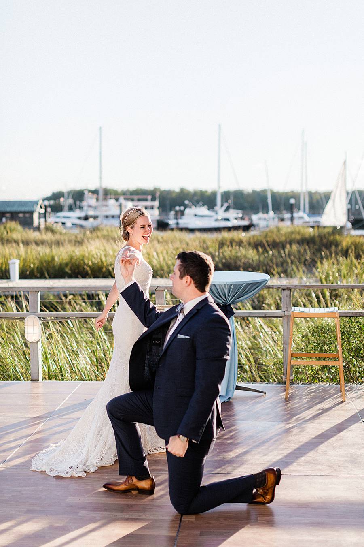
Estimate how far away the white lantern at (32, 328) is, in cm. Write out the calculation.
Edge pixels: (32, 314), (32, 343)
Physical span ≈ 25.5 cm
Apparent span = 343 - 314 = 29 px
Focal length ≈ 560 px
Distance = focal length × physical span / apparent span = 560 × 25.5 / 29 = 492.4 cm
